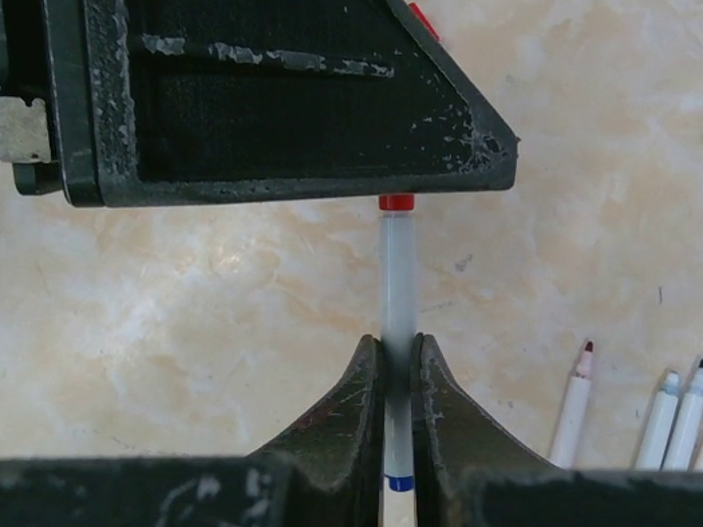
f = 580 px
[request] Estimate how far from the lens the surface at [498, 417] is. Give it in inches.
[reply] 10 inches
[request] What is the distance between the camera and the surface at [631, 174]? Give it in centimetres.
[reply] 26 centimetres
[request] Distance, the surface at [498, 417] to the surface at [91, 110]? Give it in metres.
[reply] 0.21 metres
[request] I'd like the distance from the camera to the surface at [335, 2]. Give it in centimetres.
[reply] 11 centimetres
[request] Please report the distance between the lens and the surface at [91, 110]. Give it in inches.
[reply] 4 inches
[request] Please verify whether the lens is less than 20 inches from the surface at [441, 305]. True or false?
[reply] True
